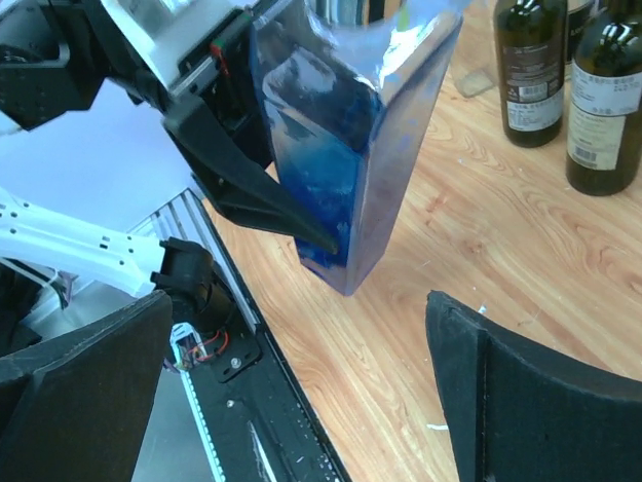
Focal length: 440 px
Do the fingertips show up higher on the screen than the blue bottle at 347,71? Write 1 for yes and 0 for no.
0
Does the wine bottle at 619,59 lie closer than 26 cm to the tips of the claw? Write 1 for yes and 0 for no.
0
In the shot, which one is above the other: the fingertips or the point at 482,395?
the fingertips
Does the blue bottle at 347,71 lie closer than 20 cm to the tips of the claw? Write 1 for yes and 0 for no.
1
